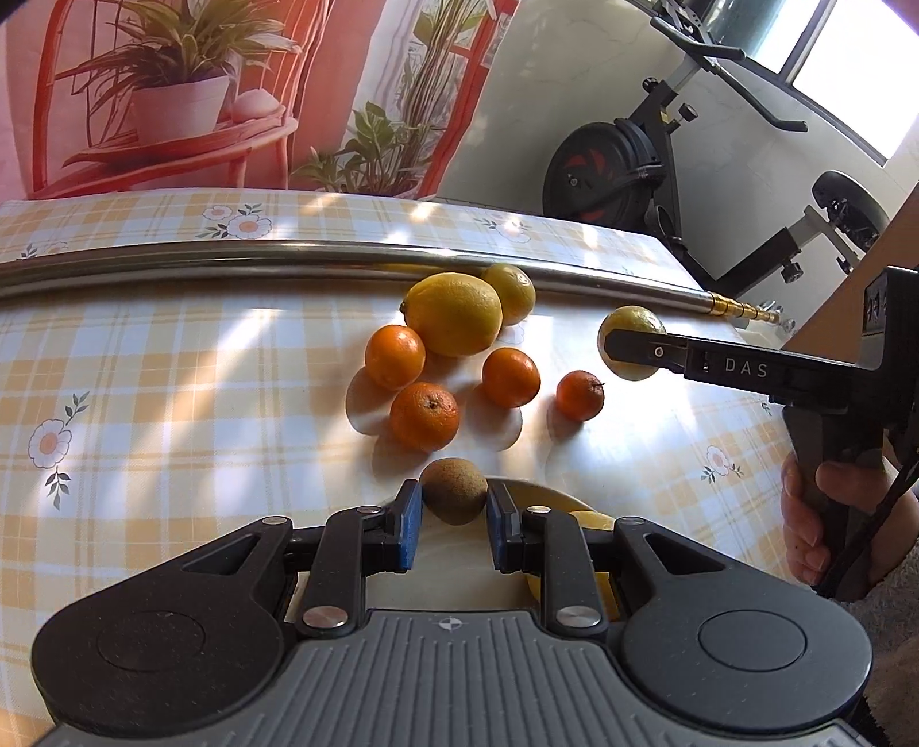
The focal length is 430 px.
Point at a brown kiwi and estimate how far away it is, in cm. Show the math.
Location: (454, 488)
Opposite edges: (449, 457), (461, 525)
Span in pixels = sqrt((461 - 449)^2 + (525 - 457)^2) = 69 px
Actual span ≈ 2.5 cm
Distance = focal length * actual span / span in pixels = 430 * 2.5 / 69 = 15.6 cm
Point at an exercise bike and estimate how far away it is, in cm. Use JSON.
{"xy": [620, 166], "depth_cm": 107.7}
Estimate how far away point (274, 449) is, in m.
0.21
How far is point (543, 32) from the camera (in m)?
1.00
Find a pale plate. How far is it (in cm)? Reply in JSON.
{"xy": [545, 493], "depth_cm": 21.4}
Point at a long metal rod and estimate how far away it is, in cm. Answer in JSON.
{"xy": [344, 258], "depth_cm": 28.7}
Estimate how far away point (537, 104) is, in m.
1.23
